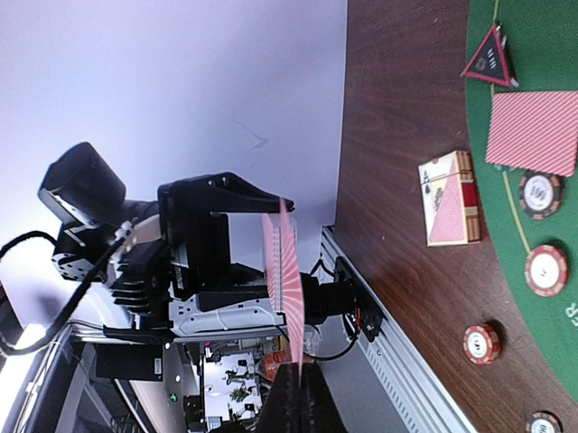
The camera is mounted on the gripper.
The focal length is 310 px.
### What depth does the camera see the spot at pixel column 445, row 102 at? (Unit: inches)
12 in, roughly.

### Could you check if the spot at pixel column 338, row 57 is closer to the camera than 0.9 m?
yes

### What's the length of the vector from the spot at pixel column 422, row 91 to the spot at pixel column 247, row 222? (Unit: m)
approx 0.48 m

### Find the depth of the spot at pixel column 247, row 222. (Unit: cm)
Somewhere near 69 cm.

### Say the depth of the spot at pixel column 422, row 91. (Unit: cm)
Roughly 33 cm.

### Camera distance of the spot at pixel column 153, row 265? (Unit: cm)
About 18 cm from the camera.

